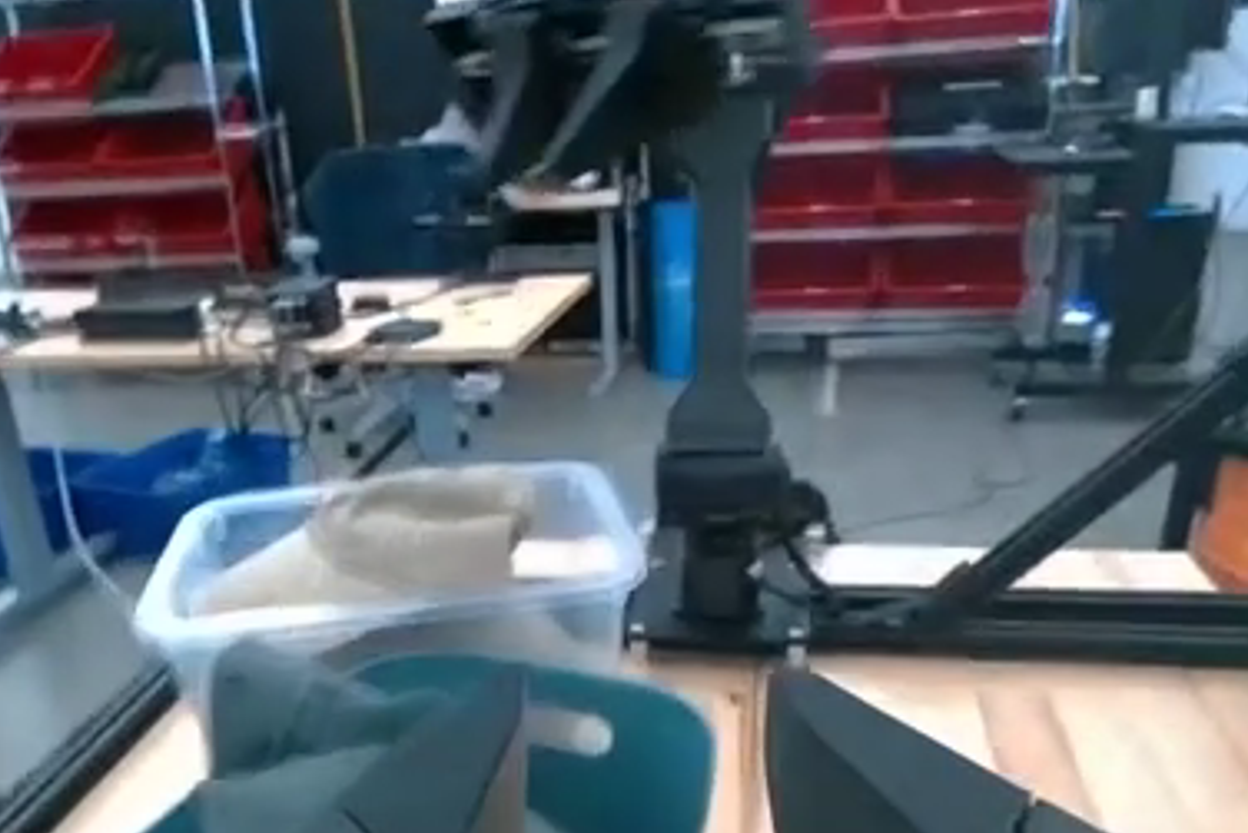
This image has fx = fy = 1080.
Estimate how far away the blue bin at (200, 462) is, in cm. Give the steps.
Real size ~ 61.6 cm
Opposite edges: (87, 530), (277, 435)
Size in the image = sqrt((277 - 87)**2 + (530 - 435)**2) = 212 px
Depth = focal length * real size / size in the image = 1080 * 61.6 / 212 = 313.8 cm
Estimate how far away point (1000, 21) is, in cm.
391.4
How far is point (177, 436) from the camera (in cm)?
333.2
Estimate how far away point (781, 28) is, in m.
0.423
